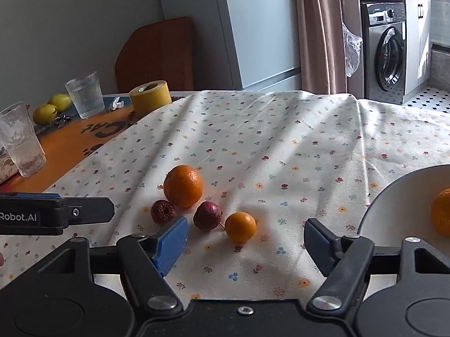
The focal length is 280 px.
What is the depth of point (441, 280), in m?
0.055
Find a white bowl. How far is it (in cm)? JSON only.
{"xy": [399, 212], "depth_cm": 19.1}
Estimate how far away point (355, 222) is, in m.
0.225
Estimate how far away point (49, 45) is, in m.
0.938
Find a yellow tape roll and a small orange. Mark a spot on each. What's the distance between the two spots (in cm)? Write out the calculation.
Yellow tape roll: pixel (148, 97), depth ~ 50.2 cm
Small orange: pixel (184, 185), depth ~ 26.3 cm
Gap in the image plane ~ 18.6 cm
Depth gap = 50.2 - 26.3 = 23.9 cm
Total distance = sqrt(gap in the image plane**2 + depth gap**2) = sqrt(18.6**2 + 23.9**2) = 30.3 cm
